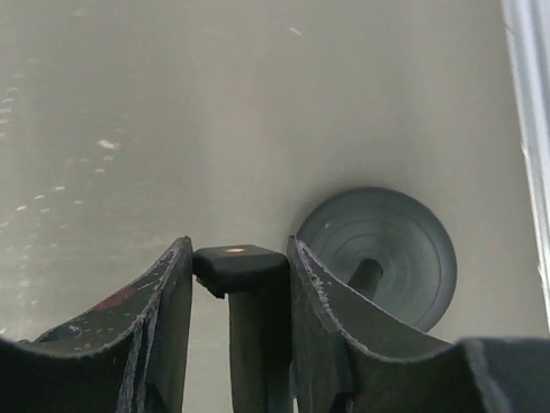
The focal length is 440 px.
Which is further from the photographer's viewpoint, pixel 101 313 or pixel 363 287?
pixel 363 287

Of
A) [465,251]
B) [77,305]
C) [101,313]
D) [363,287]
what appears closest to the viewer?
[101,313]

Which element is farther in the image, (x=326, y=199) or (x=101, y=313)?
(x=326, y=199)

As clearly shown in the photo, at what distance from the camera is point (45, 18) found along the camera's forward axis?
32.7cm

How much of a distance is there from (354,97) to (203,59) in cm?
12.2

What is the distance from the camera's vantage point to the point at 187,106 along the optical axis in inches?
13.20

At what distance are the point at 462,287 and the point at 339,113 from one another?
0.167 meters

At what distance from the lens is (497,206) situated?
1.162ft

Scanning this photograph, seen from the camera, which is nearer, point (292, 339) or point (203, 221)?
point (292, 339)

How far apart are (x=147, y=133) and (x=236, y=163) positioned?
7.2 centimetres

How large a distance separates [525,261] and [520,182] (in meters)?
0.062

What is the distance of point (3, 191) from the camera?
0.325 metres

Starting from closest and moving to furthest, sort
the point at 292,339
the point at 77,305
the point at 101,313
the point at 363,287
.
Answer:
1. the point at 101,313
2. the point at 292,339
3. the point at 363,287
4. the point at 77,305

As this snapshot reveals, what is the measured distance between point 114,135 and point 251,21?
0.139 metres

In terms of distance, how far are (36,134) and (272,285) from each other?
10.93 inches

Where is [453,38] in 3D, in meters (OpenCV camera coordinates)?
(0.142, -0.134, 0.351)

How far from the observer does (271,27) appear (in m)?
0.340

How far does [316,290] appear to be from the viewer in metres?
0.101

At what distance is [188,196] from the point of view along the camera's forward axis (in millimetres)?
335

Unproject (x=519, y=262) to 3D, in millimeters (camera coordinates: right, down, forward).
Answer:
(192, 44, 356)

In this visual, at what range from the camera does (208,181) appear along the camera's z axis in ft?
1.105

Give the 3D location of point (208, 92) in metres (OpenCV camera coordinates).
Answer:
(-0.052, -0.088, 0.336)

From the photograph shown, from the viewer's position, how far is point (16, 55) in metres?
0.325
